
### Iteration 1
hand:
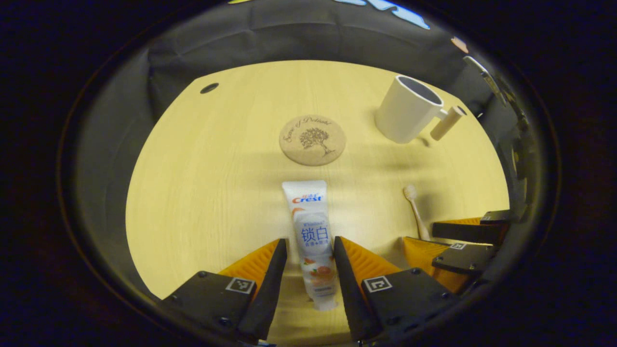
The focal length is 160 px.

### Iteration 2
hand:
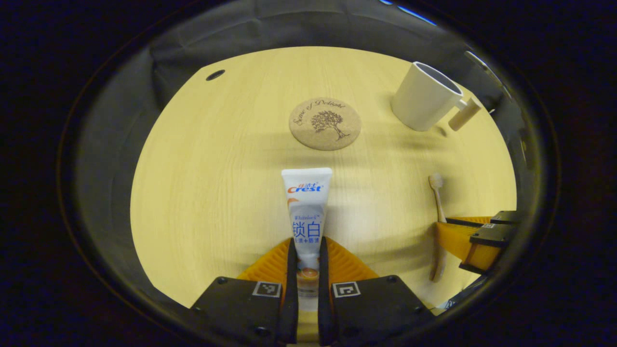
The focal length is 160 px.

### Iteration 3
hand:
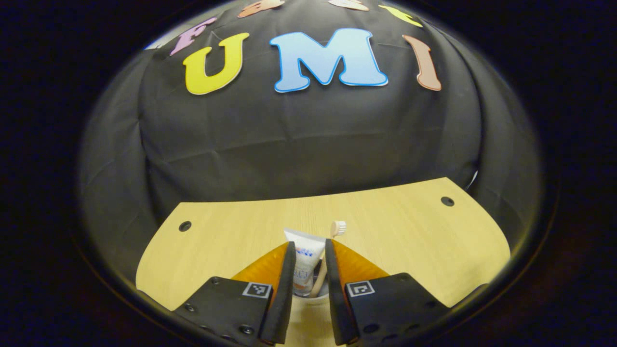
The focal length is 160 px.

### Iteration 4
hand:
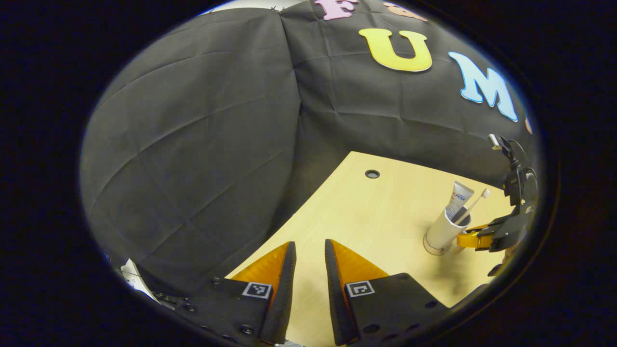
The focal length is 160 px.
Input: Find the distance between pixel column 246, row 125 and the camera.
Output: 28.3 inches
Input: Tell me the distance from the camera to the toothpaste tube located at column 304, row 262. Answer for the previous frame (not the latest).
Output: 5.5 inches
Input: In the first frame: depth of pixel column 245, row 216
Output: 6.1 inches
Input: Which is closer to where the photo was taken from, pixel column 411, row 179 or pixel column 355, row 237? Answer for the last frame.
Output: pixel column 355, row 237
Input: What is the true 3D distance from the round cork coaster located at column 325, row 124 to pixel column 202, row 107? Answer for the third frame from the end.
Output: 9.2 inches
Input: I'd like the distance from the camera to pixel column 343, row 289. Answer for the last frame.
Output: 2.6 inches
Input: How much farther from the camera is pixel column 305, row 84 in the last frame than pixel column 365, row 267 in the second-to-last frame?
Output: 28.8 inches
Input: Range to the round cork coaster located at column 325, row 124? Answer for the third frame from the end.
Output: 6.9 inches
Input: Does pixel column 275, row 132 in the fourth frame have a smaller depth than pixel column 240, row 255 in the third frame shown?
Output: no
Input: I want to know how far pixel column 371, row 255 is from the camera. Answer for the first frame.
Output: 4.0 inches
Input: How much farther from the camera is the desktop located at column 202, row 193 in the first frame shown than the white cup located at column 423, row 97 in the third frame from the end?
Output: 1.6 inches
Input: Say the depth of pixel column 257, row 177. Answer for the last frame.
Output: 34.2 inches
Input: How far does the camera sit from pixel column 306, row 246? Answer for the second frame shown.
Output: 4.5 inches
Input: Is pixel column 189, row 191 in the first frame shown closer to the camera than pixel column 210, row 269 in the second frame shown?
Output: no
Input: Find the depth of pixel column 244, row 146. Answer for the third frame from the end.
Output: 6.9 inches
